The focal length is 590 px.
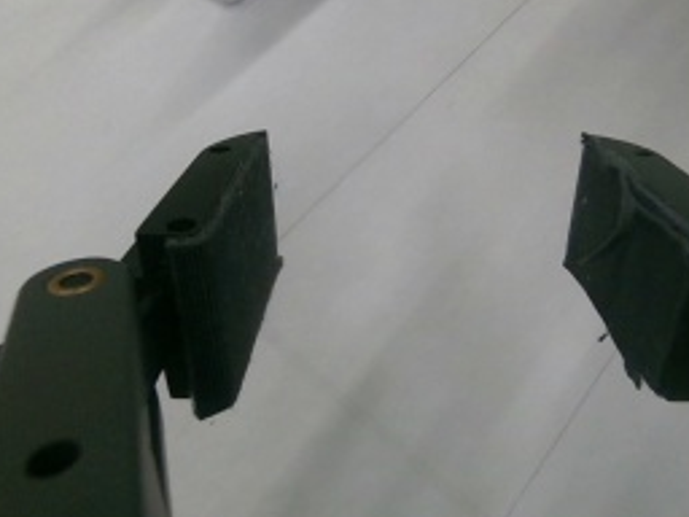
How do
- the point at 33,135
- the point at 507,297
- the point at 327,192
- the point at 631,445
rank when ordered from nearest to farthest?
1. the point at 631,445
2. the point at 507,297
3. the point at 327,192
4. the point at 33,135

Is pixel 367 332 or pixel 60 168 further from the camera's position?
pixel 60 168

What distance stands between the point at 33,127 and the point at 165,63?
0.050 metres

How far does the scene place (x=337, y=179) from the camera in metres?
0.183

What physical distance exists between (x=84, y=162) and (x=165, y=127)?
2.8 centimetres

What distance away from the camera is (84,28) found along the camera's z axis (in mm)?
229

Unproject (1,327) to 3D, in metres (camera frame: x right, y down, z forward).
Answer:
(-0.096, 0.019, 0.172)

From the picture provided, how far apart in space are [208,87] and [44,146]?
5.8 cm

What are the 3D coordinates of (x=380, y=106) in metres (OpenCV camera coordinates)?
(0.012, -0.051, 0.194)

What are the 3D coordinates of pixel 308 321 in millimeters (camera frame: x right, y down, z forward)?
(-10, 17, 162)

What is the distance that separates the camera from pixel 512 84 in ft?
0.627

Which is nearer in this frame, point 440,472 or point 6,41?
point 440,472

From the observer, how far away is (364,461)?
14.3cm

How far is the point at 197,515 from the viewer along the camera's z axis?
0.143 meters

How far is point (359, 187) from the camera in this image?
0.591ft

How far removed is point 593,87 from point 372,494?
143 mm

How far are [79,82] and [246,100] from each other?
6.4 cm

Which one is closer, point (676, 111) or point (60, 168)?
point (676, 111)

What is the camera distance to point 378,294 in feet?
0.534

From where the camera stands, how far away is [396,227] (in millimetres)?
172

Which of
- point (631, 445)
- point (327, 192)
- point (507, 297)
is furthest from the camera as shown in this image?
point (327, 192)

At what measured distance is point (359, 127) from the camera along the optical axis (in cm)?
19.1

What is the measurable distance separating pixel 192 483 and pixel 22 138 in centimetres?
13.4
